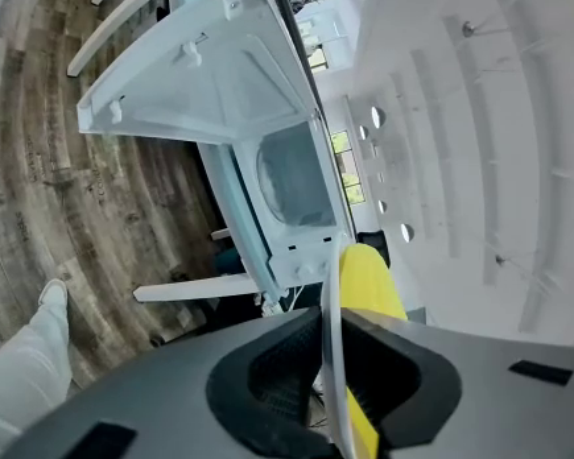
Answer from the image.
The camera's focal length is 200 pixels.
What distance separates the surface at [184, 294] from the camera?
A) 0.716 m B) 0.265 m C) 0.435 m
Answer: A
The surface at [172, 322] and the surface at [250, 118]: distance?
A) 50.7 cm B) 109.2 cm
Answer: B
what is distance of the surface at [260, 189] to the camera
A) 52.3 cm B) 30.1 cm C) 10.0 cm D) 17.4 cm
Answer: A
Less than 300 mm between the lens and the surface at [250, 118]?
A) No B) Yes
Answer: A
